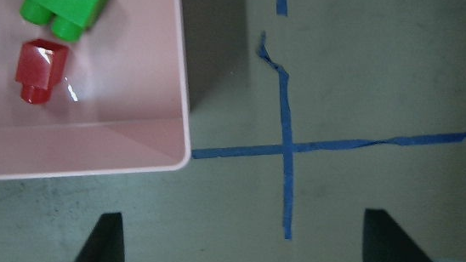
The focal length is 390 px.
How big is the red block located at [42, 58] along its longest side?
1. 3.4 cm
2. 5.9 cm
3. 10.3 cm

2. 5.9 cm

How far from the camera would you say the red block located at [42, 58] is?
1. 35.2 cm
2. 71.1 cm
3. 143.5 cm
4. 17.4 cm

1. 35.2 cm

